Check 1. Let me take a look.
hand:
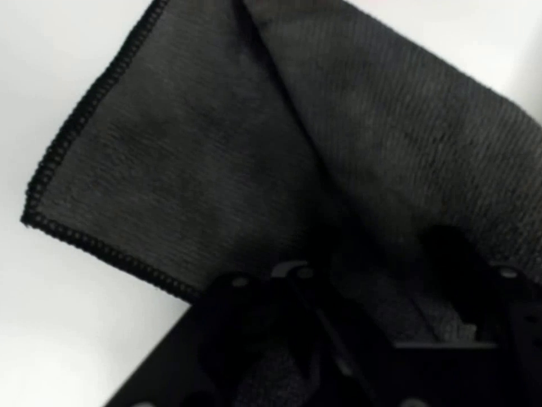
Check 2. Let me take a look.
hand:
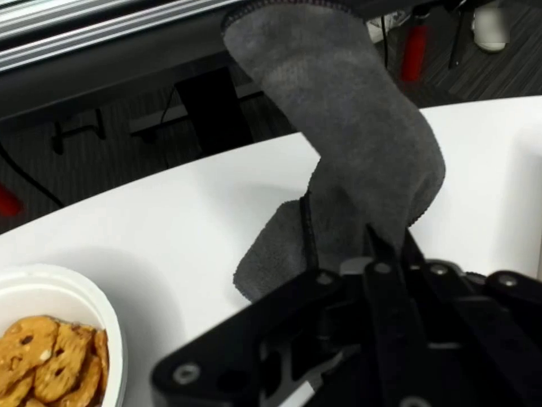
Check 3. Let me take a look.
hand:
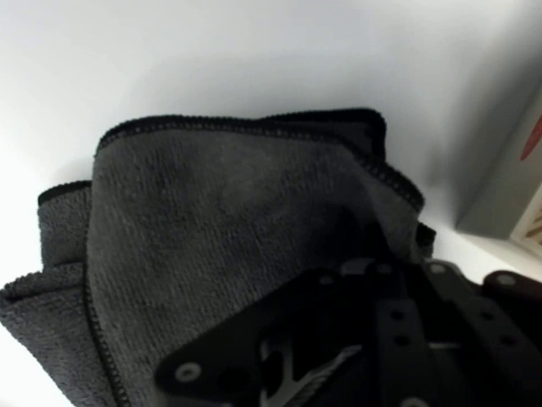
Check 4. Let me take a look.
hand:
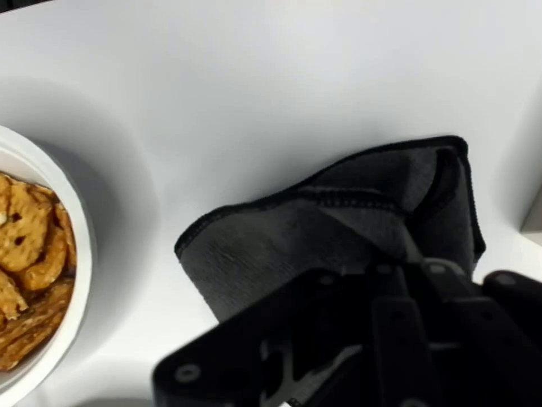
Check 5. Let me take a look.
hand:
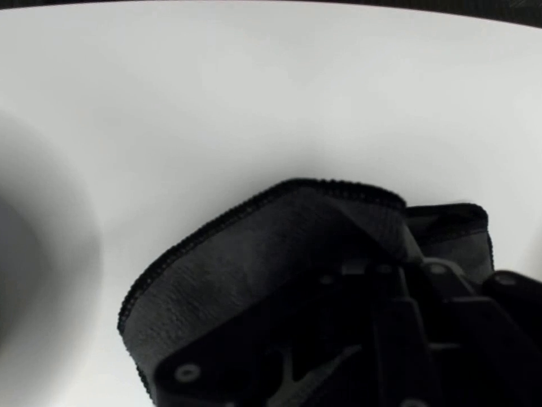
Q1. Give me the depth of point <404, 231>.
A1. Its depth is about 0.159 meters.

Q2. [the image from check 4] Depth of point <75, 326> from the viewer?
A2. 0.212 meters.

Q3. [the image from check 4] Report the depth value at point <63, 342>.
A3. Somewhere near 0.211 meters.

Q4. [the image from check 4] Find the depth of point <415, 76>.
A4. 0.280 meters from the camera.

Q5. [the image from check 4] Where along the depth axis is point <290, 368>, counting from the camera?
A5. I'd say 0.110 meters.

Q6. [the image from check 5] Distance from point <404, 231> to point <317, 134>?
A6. The distance is about 0.097 meters.

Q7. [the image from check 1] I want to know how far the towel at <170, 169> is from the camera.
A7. Maybe 0.157 meters.

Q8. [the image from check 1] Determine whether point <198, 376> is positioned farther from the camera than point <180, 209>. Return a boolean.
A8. False

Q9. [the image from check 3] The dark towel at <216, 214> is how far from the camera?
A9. Estimated at 0.164 meters.

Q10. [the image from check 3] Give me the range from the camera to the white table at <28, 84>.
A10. 0.228 meters, roughly.

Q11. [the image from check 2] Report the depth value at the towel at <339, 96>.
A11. About 0.144 meters from the camera.

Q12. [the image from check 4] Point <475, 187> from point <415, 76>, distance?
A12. That's roughly 0.087 meters.

